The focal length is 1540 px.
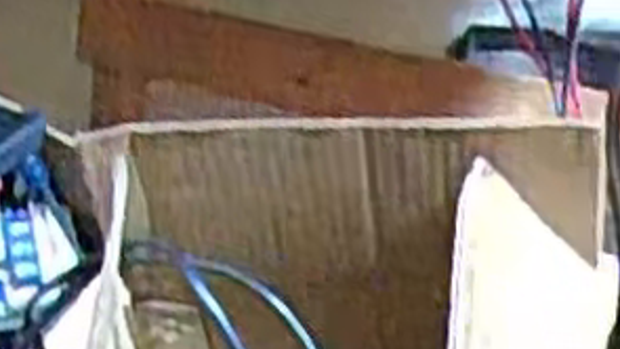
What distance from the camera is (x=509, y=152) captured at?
2.059ft

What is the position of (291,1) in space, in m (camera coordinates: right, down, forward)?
(-0.016, -0.153, 1.363)

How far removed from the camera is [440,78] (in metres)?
1.000

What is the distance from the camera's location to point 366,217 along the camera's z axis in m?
0.664

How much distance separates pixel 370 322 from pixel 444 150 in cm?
11.3

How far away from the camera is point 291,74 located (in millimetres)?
1046

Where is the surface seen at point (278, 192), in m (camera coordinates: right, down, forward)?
(-0.013, 0.008, 0.656)

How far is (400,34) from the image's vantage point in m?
1.330

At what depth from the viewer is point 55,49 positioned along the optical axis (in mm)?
1522

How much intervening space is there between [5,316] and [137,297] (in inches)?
7.53

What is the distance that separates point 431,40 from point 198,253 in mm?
645

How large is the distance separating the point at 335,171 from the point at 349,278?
0.069m

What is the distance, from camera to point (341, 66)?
1030 mm

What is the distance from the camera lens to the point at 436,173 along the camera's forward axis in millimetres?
642

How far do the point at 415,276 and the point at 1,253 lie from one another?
30.6 centimetres

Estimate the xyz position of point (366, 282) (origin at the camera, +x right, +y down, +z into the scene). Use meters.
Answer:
(0.026, 0.049, 0.693)

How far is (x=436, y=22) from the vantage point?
50.33 inches
